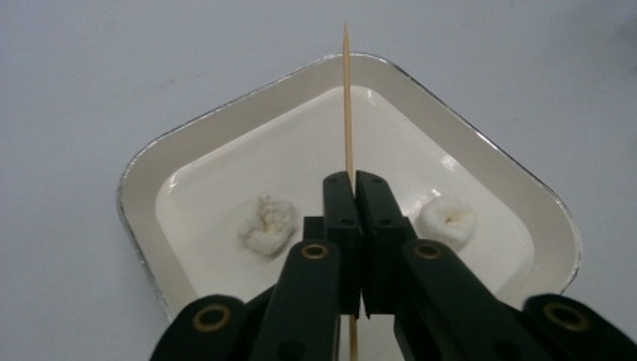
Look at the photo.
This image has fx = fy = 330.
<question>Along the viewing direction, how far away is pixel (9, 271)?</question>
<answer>About 13.3 cm.</answer>
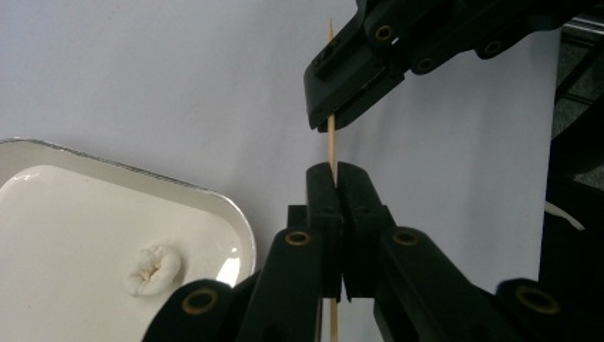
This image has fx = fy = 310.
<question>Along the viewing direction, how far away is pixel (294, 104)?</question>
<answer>About 17.2 cm.</answer>
